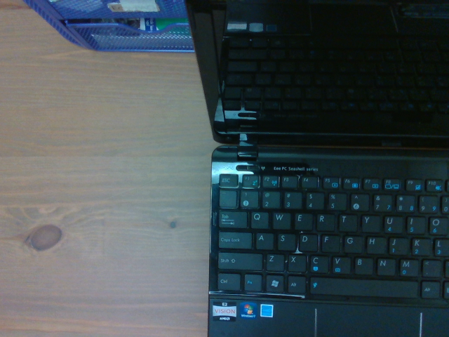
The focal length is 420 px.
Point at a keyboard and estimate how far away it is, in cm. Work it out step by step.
Pixel: (330, 238)
Edges: (329, 299), (332, 151)
Size in pixels = √((332 - 329)² + (299 - 151)²) = 148 px
Physical size ≈ 11.4 cm
Distance from the camera = focal length · physical size / size in pixels = 420 · 11.4 / 148 = 32.4 cm
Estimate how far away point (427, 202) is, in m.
0.33
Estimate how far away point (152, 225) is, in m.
0.37
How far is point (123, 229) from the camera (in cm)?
37.3
